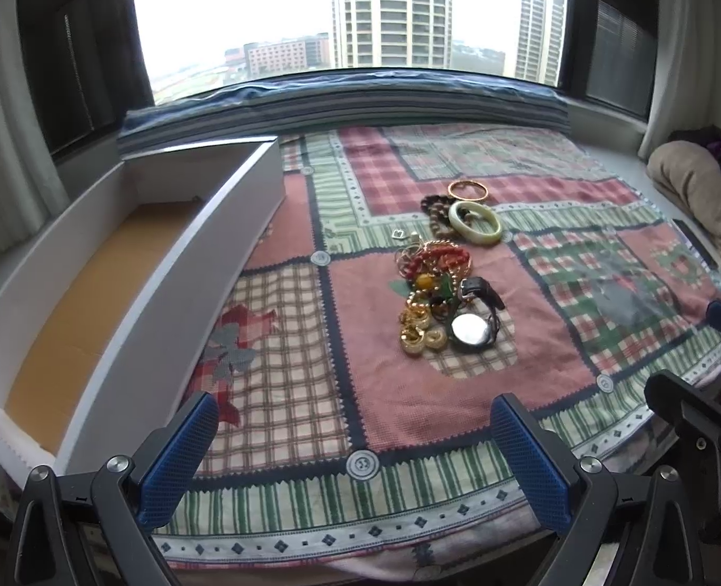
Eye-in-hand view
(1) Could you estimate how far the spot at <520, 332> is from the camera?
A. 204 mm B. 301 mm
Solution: B.
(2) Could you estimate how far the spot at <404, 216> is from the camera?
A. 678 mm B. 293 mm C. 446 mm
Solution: C.
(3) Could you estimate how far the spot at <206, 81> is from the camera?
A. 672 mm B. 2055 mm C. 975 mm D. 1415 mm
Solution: A.
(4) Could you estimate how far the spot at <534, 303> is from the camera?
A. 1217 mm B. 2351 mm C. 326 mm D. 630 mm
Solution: C.
